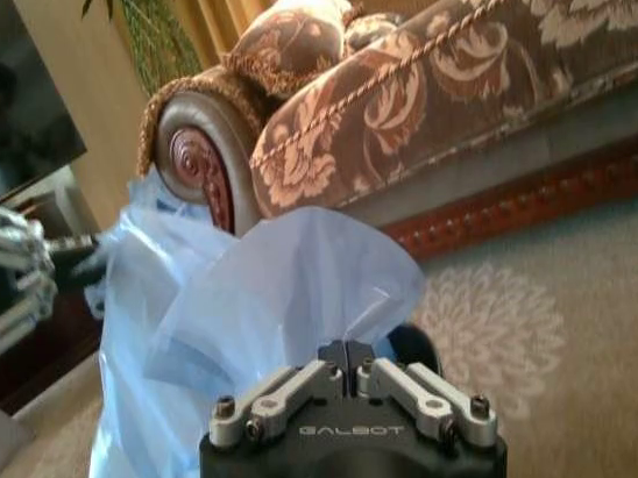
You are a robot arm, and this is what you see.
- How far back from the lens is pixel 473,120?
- Roughly 70.7 cm.
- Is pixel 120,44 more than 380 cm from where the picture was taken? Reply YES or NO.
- NO
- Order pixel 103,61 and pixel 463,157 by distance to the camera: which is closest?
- Pixel 463,157, it seems.
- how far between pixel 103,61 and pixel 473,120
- Around 239.5 cm.
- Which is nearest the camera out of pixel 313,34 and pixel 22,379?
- The nearer one is pixel 313,34.
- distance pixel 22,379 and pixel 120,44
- Straight line: 158.5 cm.
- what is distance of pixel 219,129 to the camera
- Around 99.2 cm.
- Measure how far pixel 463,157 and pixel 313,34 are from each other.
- Looks like 47.2 cm.
